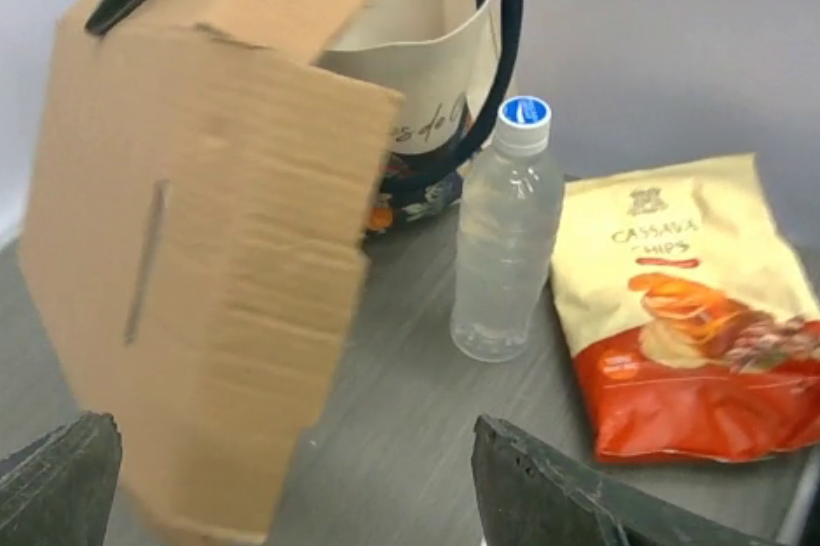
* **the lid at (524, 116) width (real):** 3 cm
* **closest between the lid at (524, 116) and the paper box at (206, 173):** The paper box
